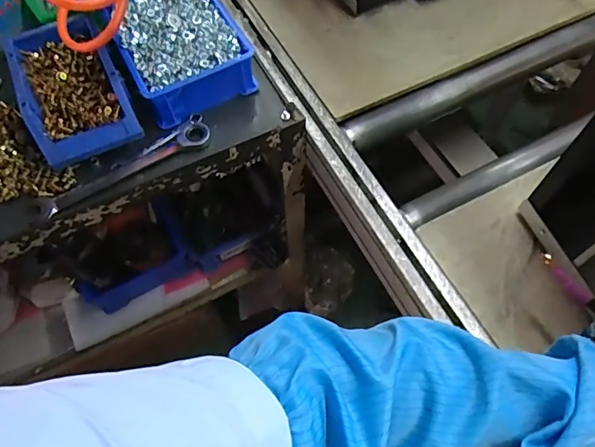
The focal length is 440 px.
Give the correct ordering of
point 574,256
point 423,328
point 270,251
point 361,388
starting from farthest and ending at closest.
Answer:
point 270,251, point 574,256, point 423,328, point 361,388

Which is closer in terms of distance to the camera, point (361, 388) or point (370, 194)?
point (361, 388)

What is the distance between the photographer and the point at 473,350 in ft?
0.918

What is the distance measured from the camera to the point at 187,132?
55.9cm

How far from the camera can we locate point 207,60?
54.2 centimetres

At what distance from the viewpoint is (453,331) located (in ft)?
0.968

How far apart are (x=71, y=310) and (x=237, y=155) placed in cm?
54.8

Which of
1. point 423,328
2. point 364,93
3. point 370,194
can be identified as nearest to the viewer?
point 423,328

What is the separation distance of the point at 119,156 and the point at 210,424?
44.2cm

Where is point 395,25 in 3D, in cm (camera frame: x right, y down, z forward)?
(14.9, -29.9, 67.2)

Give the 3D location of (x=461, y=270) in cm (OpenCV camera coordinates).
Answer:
(17.9, 5.1, 48.3)

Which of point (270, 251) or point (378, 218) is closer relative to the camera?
point (378, 218)

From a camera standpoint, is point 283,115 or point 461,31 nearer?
point 283,115

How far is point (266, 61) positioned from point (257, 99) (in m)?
0.082

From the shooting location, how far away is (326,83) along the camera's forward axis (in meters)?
0.624

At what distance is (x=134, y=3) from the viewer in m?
0.587

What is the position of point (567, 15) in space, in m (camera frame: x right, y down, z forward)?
(0.408, -0.314, 0.672)

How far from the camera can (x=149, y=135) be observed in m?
0.571

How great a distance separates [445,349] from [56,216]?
1.453 ft

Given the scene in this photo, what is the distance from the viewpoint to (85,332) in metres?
0.879

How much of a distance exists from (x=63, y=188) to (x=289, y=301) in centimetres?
66.0

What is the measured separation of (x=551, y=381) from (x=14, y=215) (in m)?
0.556

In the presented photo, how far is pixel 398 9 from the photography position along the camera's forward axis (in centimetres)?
68.8
